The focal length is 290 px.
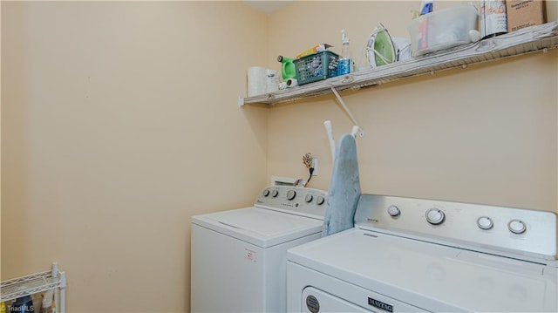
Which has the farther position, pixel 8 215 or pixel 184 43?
pixel 184 43

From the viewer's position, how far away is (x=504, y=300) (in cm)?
73

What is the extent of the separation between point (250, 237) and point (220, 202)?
0.75m

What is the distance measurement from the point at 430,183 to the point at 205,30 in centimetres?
167

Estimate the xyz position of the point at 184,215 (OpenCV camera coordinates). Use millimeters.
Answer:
(-598, 375, 1813)

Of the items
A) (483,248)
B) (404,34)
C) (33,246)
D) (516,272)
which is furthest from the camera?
(404,34)

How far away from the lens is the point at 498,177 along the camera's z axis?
1.27 metres

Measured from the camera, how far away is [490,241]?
106 centimetres

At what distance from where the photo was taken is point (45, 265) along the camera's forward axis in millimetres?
1334

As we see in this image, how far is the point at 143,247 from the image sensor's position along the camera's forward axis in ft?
5.41

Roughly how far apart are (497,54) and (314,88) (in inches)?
33.6

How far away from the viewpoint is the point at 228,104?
2045mm

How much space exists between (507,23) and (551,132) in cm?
47

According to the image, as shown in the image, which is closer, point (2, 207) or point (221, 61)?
point (2, 207)

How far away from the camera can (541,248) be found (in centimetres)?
97

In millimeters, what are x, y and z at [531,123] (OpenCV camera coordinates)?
(1049, -138, 1191)

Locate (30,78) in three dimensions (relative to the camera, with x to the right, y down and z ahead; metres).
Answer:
(-1.12, -0.35, 1.30)

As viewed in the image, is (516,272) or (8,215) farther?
(8,215)

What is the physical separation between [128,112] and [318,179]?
124cm

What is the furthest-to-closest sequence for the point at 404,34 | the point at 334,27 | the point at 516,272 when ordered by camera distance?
the point at 334,27
the point at 404,34
the point at 516,272

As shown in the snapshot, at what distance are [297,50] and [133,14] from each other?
1087 mm

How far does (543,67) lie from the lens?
3.84 ft

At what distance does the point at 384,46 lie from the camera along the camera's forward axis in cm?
149
